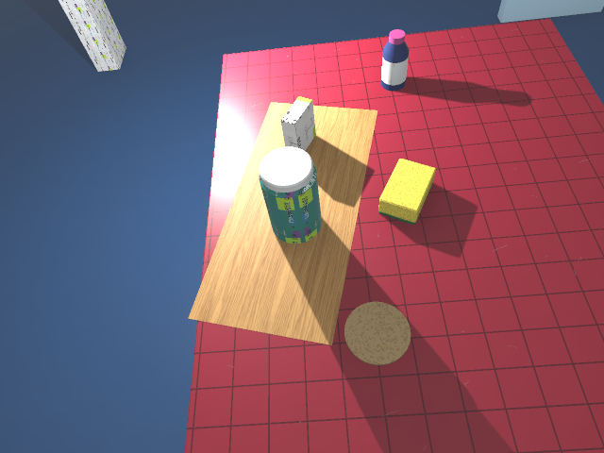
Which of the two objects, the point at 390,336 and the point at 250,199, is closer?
the point at 390,336

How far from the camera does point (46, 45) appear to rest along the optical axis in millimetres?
2306

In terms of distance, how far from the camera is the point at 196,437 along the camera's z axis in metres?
0.606

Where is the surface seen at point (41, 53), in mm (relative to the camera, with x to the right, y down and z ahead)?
(-1307, -867, 2273)

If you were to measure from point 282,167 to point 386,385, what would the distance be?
1.104 ft

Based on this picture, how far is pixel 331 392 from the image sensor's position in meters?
0.621

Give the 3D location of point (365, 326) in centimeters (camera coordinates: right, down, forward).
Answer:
(9.3, 14.6, 66.5)

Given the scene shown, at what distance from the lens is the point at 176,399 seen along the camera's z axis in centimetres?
124.5

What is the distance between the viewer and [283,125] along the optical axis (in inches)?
31.93

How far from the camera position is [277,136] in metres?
0.908

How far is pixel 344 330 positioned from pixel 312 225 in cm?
17.4

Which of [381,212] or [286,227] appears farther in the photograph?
[381,212]

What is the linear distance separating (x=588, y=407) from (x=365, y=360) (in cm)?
28.6

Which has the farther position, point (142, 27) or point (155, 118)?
point (142, 27)

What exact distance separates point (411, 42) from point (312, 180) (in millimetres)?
564

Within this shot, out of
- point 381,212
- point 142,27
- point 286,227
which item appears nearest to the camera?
point 286,227

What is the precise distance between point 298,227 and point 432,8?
1.886m

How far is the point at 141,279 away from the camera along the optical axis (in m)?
1.472

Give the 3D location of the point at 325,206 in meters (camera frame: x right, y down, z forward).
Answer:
(0.041, -0.036, 0.799)

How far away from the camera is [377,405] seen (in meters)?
0.606

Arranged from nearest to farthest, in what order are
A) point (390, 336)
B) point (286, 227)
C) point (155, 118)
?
point (390, 336)
point (286, 227)
point (155, 118)

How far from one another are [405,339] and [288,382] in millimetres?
177

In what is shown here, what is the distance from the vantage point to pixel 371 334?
0.657 meters
